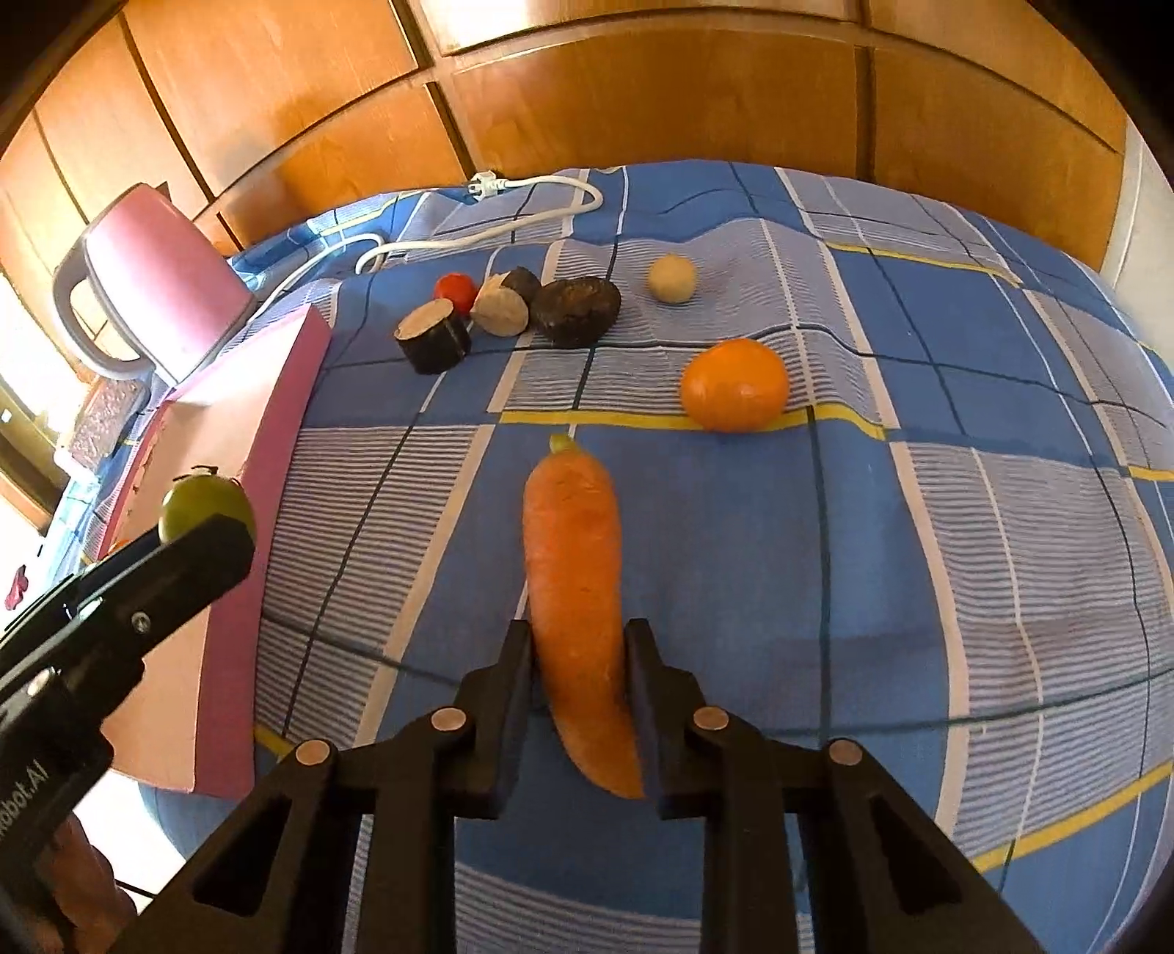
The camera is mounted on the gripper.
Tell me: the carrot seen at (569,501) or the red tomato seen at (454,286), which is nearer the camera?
the carrot
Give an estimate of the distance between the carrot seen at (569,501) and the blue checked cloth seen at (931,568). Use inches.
4.6 inches
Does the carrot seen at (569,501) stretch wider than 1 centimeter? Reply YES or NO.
YES
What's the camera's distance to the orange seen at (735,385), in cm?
14.0 centimeters
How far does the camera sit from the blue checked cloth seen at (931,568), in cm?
10.9 centimeters
